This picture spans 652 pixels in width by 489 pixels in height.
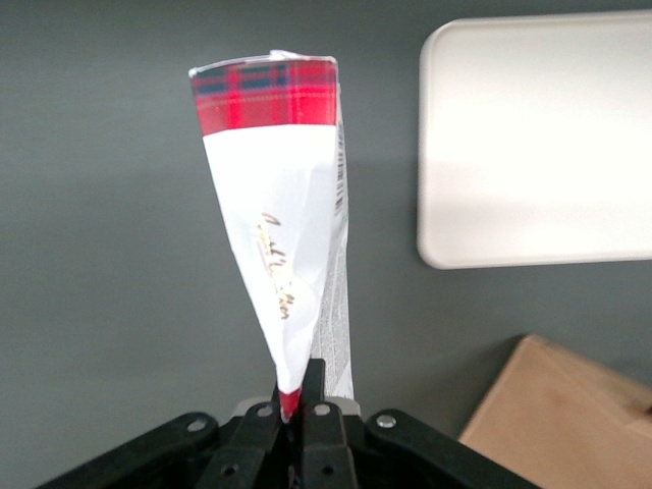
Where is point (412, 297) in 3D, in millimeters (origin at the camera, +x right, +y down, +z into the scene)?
(103, 60, 491)

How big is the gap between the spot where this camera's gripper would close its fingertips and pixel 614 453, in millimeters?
340

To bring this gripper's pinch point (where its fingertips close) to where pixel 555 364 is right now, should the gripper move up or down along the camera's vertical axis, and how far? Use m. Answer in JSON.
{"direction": "down", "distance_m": 0.076}

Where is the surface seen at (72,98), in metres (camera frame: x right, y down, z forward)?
(-0.276, -0.163, 0.422)

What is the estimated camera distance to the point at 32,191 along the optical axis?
449 mm

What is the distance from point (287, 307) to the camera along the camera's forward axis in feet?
0.394

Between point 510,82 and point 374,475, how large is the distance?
437 millimetres

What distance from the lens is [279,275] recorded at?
0.118 metres

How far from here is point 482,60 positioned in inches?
16.36

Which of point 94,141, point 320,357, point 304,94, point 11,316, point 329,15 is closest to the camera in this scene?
point 304,94

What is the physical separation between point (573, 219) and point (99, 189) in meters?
0.552

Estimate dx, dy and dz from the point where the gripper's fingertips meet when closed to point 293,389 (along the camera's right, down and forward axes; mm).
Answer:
(1, -7, -36)

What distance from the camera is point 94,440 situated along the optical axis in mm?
545

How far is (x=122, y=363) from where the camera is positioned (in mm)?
512

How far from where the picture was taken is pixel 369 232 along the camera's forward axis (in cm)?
46.7

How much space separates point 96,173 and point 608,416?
0.579 metres

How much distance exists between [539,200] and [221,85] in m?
0.441

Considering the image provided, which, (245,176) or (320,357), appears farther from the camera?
(320,357)

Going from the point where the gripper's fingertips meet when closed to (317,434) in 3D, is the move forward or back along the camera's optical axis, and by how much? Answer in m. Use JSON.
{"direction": "back", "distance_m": 0.062}

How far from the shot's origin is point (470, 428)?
527 mm

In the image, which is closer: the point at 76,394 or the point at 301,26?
the point at 301,26

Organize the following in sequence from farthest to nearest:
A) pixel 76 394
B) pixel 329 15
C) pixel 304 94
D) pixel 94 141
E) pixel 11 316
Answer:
pixel 76 394
pixel 11 316
pixel 94 141
pixel 329 15
pixel 304 94

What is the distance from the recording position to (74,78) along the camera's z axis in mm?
417

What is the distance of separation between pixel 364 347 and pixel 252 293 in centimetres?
41.2

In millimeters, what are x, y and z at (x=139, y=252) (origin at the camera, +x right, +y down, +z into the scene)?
(-227, 3, 470)

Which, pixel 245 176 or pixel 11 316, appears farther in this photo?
pixel 11 316

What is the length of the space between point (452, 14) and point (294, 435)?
0.434 m
